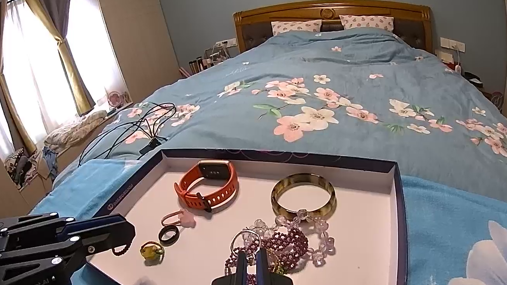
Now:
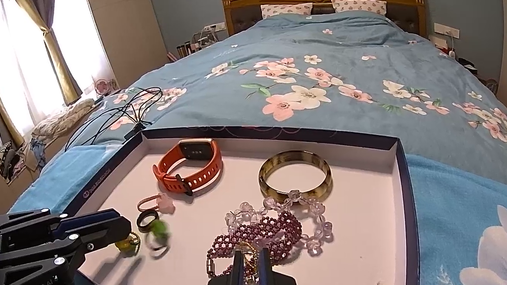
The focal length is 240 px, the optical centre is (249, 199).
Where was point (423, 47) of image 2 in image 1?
[428, 63]
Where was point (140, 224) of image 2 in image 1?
[162, 237]
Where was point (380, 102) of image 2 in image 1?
[385, 122]
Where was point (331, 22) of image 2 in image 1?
[340, 40]
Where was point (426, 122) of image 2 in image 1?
[428, 141]
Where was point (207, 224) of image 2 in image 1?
[224, 237]
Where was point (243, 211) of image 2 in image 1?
[257, 227]
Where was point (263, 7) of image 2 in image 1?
[273, 23]
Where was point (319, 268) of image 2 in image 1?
[322, 277]
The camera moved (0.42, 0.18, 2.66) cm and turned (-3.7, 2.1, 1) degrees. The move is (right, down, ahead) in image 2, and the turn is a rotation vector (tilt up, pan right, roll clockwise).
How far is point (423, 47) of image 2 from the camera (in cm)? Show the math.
Match in image 1: (428, 63)
Lens distortion: too large to triangulate
Depth ≈ 86.7 cm
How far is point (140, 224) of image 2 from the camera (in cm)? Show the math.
Match in image 1: (162, 237)
Lens distortion: too large to triangulate
Depth ≈ 20.0 cm
